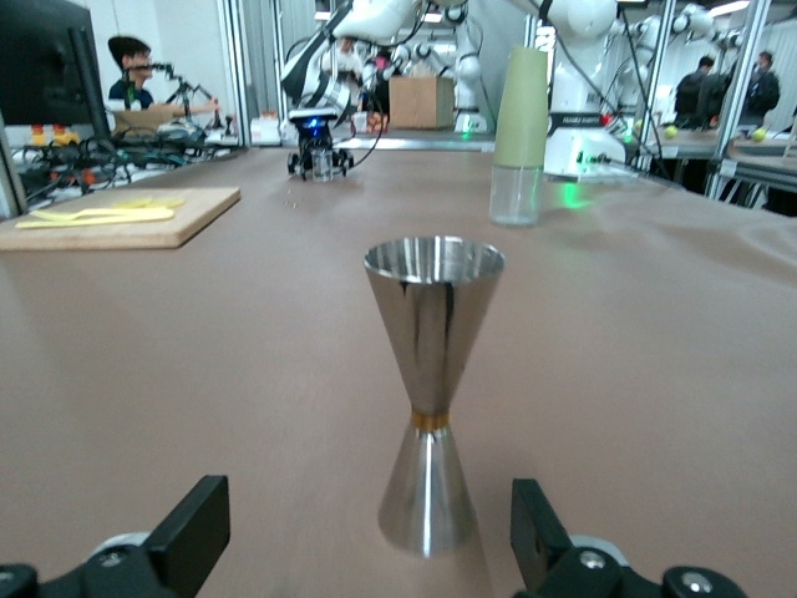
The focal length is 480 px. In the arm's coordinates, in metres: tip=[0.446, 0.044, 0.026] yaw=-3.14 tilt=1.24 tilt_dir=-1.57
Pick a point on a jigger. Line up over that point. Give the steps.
Jigger: pixel (432, 283)
Where the gripper would land: (376, 571)
Offset right in the image ≈ 0.020 m
Offset up in the image ≈ 0.008 m
Image right, in the arm's axes = (cos(yaw), sin(yaw)) = (cos(-3.14), sin(-3.14)) = (-1.000, -0.002)
Image up, in the arm's axes = (-sin(yaw), cos(yaw)) = (0.002, -1.000)
Move = offset right × image right + offset up × image up = 0.020 × (-1.000, -0.002) + 0.008 × (0.002, -1.000) = (-0.020, -0.008) m
Target = tip + move = (0.446, 0.044) + (-0.020, -0.008) = (0.426, 0.036) m
Distance to move = √((-0.020)² + (-0.008)²) = 0.022 m
Lined up already (within 0.02 m)? 0.022 ≥ 0.02, so no
